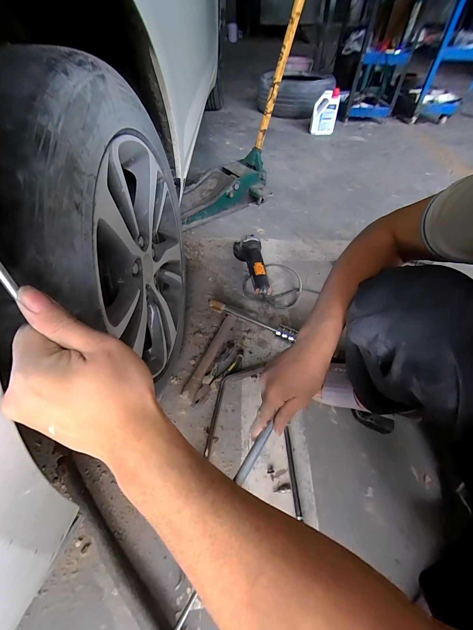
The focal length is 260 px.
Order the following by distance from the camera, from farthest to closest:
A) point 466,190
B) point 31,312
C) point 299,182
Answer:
point 299,182 > point 466,190 > point 31,312

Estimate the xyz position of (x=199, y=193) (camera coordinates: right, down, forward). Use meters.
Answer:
(-0.180, -0.594, 1.275)

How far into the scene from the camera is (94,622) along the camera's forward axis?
0.42 m

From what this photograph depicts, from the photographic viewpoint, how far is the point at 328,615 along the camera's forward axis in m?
0.13

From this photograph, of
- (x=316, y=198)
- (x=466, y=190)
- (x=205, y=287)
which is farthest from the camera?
(x=316, y=198)

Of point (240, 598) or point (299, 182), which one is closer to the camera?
point (240, 598)

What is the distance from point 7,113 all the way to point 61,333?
200 mm

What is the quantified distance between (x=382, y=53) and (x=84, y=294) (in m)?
2.37

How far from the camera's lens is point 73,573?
1.492 feet

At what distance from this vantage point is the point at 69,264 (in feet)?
0.84

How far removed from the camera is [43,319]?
0.17 m

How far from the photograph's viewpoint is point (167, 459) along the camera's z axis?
0.16 meters

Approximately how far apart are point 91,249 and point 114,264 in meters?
0.13

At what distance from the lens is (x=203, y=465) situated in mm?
169

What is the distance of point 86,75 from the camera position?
0.927 feet

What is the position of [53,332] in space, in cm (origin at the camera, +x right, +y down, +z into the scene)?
(-11.8, 1.1, 16.8)

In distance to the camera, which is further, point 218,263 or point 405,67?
point 405,67

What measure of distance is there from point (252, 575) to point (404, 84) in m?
2.64

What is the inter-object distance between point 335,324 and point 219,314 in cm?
47.3

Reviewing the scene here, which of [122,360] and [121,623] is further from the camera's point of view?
[121,623]

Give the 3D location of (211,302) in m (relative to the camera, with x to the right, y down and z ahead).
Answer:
(-0.079, -0.039, 0.820)

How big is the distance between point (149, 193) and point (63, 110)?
0.26m

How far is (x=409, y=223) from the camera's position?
0.34 metres
